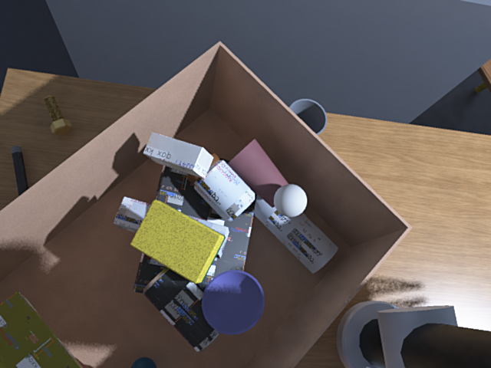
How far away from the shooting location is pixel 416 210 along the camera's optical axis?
864 mm

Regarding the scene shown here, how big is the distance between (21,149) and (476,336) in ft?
2.480

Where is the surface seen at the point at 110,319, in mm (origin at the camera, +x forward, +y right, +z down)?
(719, -230, 230)

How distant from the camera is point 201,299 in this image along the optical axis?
60.0 centimetres

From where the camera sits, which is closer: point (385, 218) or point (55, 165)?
point (385, 218)

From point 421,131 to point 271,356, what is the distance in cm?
57.9

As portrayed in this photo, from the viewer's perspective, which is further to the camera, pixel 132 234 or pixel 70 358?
pixel 132 234

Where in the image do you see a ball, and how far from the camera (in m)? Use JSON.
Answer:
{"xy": [290, 200], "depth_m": 0.639}

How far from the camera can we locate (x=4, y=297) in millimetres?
703

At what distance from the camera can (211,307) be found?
598 millimetres

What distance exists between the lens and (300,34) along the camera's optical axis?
104.2 centimetres

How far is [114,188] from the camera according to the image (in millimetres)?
780

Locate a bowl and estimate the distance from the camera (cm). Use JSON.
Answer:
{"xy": [233, 302], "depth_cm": 60.2}

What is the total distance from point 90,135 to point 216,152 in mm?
241

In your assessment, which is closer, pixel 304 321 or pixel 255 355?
pixel 304 321

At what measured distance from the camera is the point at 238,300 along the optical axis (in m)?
0.602

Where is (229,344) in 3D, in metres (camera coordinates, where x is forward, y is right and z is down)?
(0.736, -0.029, 0.279)

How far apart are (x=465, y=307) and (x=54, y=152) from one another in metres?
0.836

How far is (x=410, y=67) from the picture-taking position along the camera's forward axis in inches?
44.94
